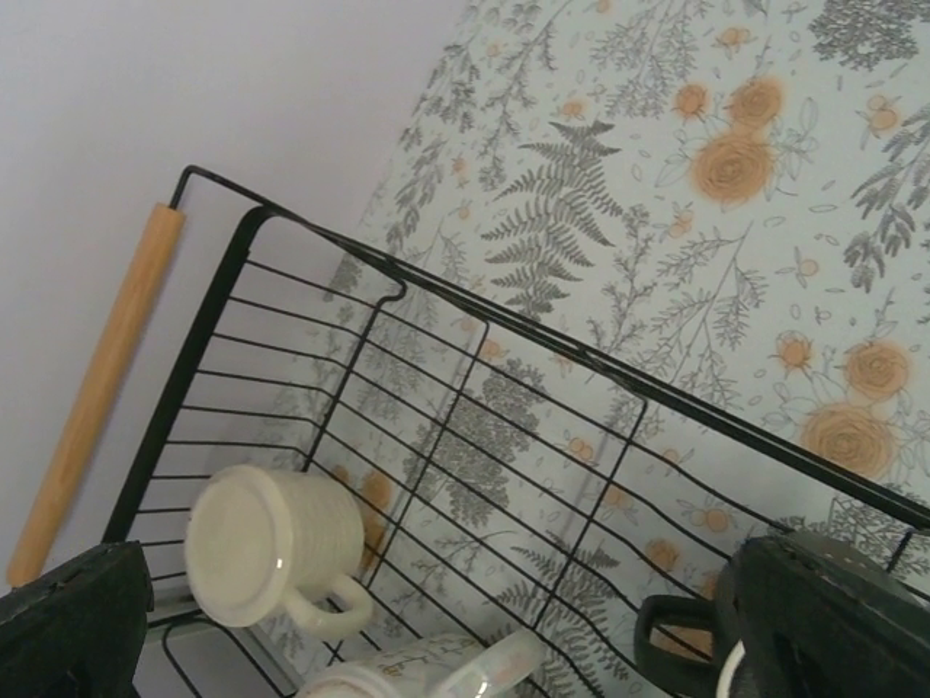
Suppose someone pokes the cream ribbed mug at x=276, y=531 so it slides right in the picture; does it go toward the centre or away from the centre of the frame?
toward the centre
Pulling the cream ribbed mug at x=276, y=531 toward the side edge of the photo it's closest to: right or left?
left
